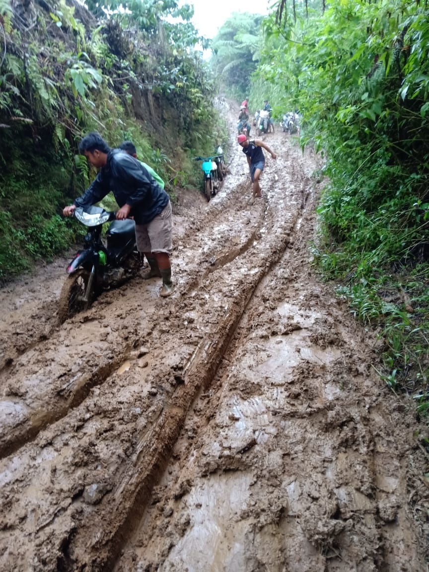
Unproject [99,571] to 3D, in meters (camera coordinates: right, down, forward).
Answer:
(-0.52, 1.29, 1.42)

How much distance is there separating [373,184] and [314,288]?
1337 millimetres

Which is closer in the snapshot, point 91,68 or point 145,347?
point 145,347

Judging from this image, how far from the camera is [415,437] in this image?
186 cm

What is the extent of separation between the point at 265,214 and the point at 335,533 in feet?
17.7

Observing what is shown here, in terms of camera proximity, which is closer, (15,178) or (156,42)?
(15,178)

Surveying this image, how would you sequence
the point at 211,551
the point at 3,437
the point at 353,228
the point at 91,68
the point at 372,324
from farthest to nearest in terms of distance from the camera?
the point at 91,68 → the point at 353,228 → the point at 372,324 → the point at 3,437 → the point at 211,551

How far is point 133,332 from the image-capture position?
294 centimetres

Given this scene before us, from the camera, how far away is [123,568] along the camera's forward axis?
4.80ft

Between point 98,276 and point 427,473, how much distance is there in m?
3.25

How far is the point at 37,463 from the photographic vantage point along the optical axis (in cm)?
182

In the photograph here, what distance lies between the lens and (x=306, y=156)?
34.1ft

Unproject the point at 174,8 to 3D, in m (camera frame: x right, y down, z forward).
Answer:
(-1.13, -7.77, 8.80)

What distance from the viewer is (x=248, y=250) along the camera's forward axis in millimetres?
4727

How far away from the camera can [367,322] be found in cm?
281

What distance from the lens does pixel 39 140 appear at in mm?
4531

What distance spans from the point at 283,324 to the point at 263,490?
1.53 metres

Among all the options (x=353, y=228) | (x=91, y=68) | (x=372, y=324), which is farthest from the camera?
(x=91, y=68)

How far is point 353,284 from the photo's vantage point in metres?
3.28

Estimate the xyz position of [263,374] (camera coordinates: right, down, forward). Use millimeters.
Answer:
(378, 681, 2428)

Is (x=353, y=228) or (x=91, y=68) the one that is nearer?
(x=353, y=228)

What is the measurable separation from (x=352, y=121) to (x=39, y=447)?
4.36 m

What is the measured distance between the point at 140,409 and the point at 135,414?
0.16 ft
